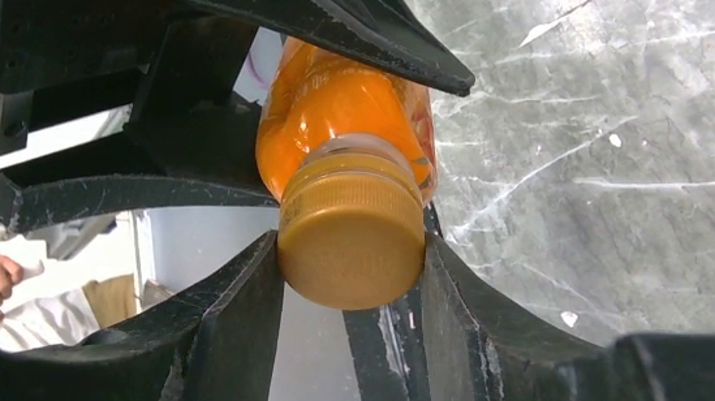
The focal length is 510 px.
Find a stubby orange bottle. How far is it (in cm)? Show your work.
Pixel: (344, 138)
Edge pixels: (324, 303), (362, 64)
Size in the image = sqrt((362 - 324)**2 + (303 - 64)**2) = 242 px
Physical size ~ 7.0 cm
Depth = focal length * physical size / size in the image = 510 * 7.0 / 242 = 14.8 cm
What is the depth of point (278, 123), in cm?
16.1
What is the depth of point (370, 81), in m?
0.152
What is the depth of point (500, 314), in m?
0.086
